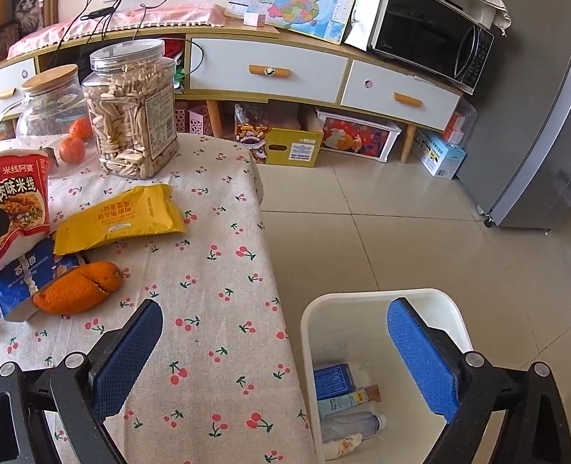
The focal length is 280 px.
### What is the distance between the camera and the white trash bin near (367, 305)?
31.3 cm

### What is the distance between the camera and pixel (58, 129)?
23.7 cm

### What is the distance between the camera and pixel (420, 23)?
58.1 cm

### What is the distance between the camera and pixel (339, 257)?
68.6 cm

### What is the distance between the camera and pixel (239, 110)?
82.2 cm

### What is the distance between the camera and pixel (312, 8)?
71.3 cm

